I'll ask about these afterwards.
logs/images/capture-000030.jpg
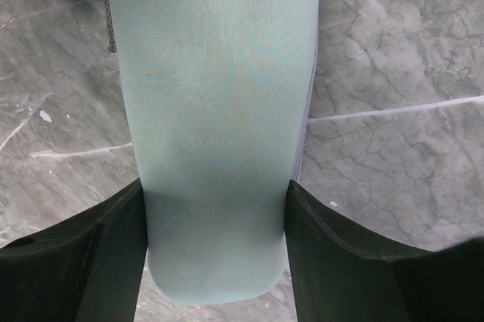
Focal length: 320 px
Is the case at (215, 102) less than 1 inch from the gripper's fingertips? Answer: Nope
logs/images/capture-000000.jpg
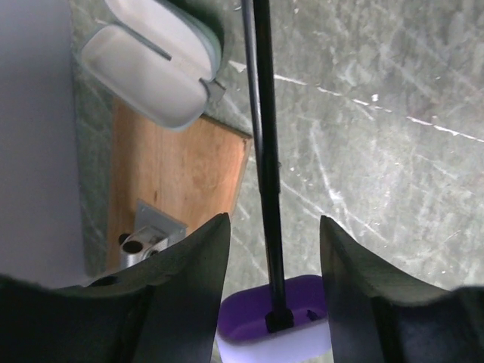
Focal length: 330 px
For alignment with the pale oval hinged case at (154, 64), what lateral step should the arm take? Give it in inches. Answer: left 6.7
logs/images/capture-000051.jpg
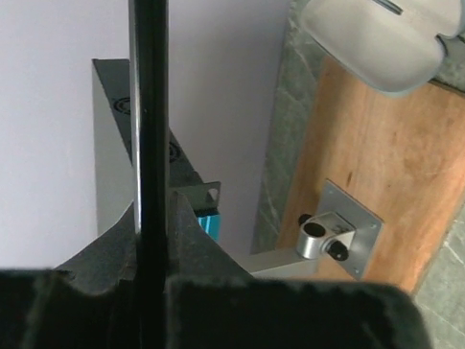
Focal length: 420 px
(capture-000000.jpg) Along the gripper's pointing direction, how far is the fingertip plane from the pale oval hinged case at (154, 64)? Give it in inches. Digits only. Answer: 11.9
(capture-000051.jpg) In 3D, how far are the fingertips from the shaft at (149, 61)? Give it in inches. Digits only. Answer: 3.2
